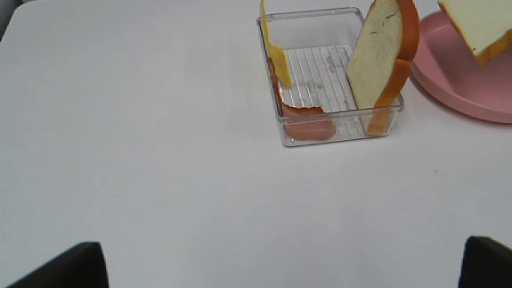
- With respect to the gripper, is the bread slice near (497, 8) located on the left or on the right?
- right
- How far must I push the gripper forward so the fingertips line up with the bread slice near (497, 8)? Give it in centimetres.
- 37.5 cm
